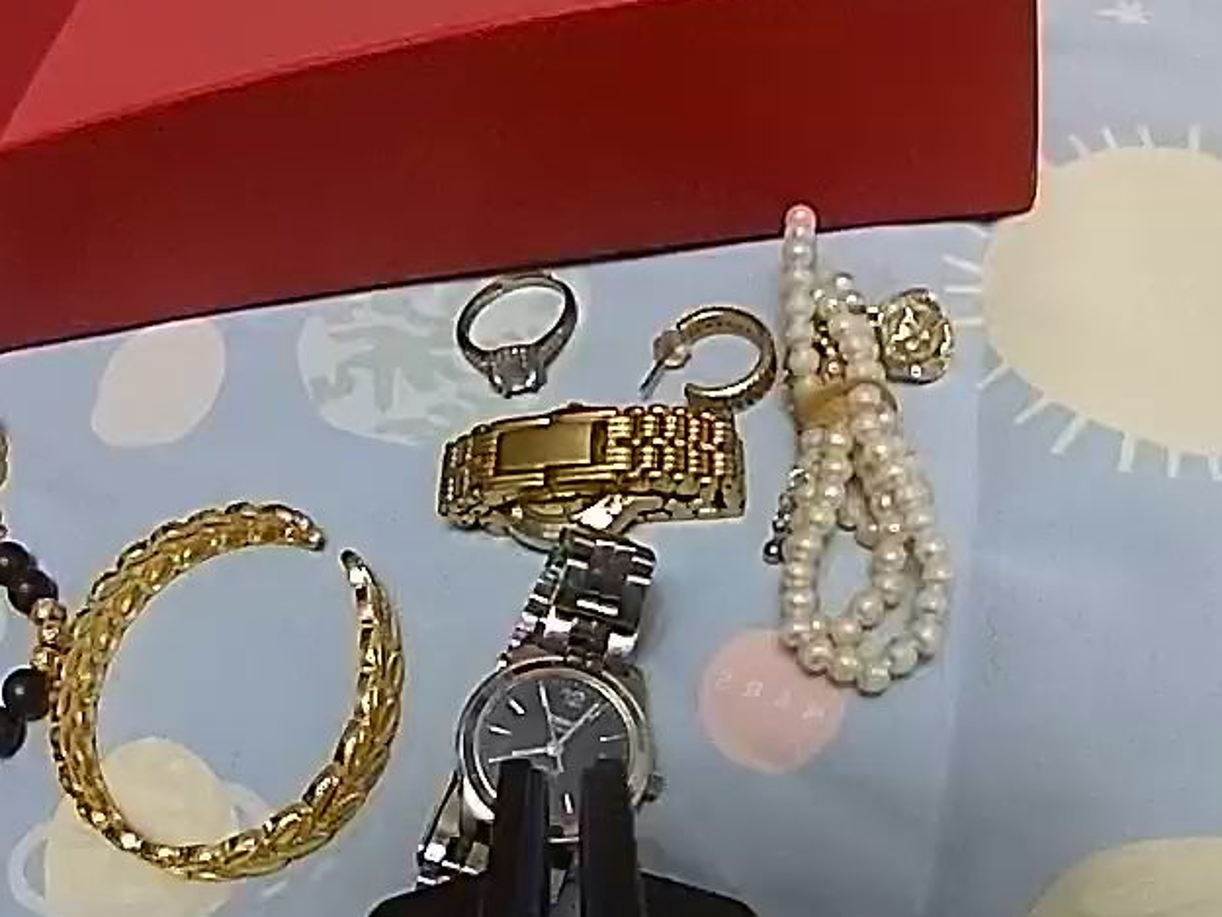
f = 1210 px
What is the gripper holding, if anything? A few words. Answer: Nothing clearly held; jaws over the silver watch
Of the two, the gold watch at (591,464) and the silver watch at (562,718), which one is farther back? Reply in plain English. Answer: Of the two, the gold watch at (591,464) and the silver watch at (562,718), the farther is the gold watch.
The gold watch at (591,464) length? No need to be exact. Reply in plain English. Answer: Measured end to end, the gold watch at (591,464) is approximately 45 millimetres.
Teleop here, how wide is the gold watch at (591,464) so I can set the jaws? No need to be exact. Reply in plain English. Answer: For the gold watch at (591,464), the width is 18 millimetres.
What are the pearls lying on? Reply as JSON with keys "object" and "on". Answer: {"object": "pearls", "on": "light blue patterned cloth"}
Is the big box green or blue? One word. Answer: Red
